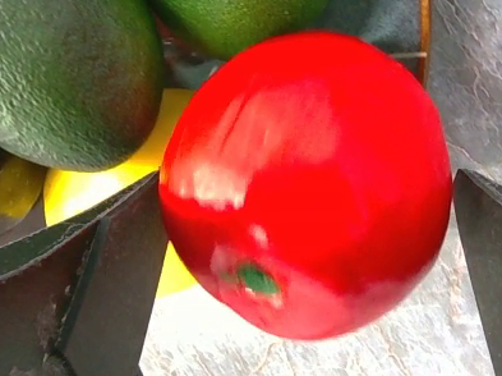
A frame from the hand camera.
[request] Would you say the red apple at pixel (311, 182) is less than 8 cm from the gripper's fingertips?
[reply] Yes.
